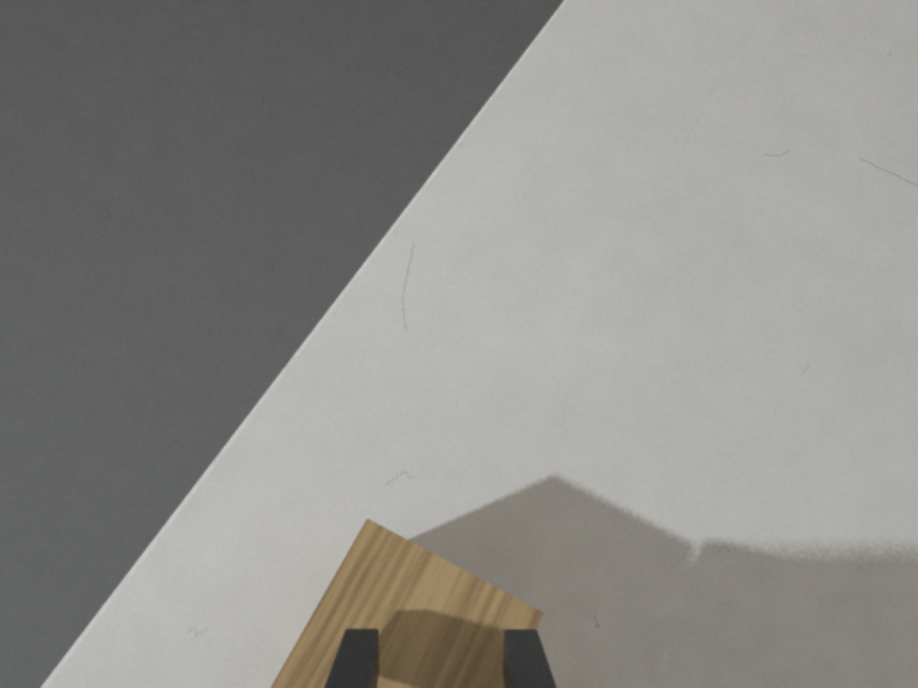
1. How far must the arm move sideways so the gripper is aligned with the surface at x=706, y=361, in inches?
Roughly 3.2 inches right for the surface at x=706, y=361.
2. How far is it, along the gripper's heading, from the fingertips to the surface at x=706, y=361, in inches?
Estimated 3.6 inches.
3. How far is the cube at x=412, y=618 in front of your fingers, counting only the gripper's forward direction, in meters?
Around 0.008 meters forward.
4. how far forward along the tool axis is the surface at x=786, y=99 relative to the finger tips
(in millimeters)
168 millimeters forward.
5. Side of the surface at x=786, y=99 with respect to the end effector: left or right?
For the surface at x=786, y=99, it's right.
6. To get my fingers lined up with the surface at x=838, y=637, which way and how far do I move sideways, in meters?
Around 0.101 meters right.
